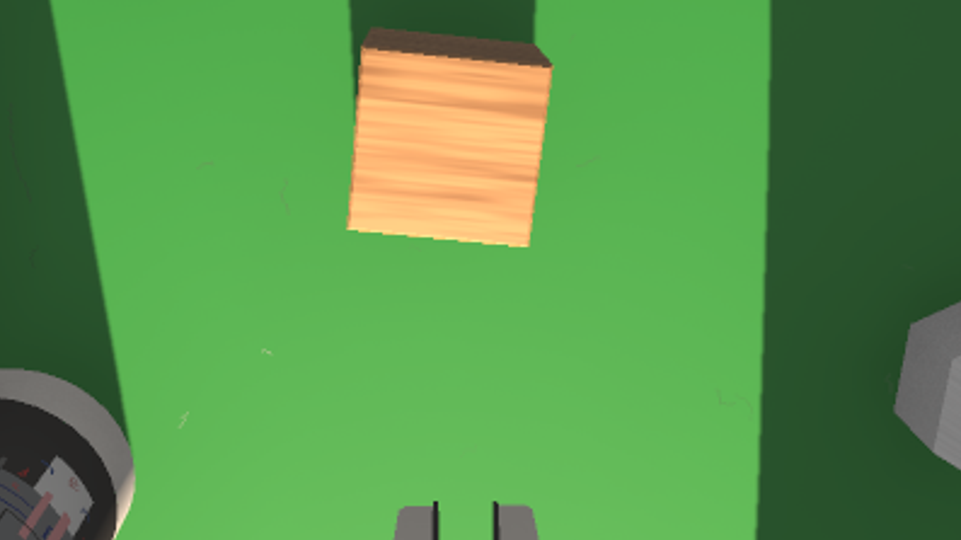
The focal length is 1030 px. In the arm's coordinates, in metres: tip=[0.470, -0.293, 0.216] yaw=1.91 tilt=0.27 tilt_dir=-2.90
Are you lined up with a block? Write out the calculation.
Block: at (449, 136)
Spot straight below the gripper: (447, 229)
Error right in the image ≈ 0.000 m
Error up in the image ≈ 0.028 m
Image right, in the arm's axes = (cos(yaw), sin(yaw)) = (cos(1.91), sin(1.91)) = (-0.333, 0.943)
Image up, in the arm's axes = (-sin(yaw), cos(yaw)) = (-0.943, -0.333)
Move = error right · image right + error up · image up = 0.000 · (-0.333, 0.943) + 0.028 · (-0.943, -0.333) = (-0.026, -0.009) m
New position = tip + move = (0.470, -0.293) + (-0.026, -0.009) = (0.444, -0.302) m
Distance to move = √((-0.026)² + (-0.009)²) = 0.028 m
Lined up (within 0.02 m)? 0.028 ≥ 0.02, so no
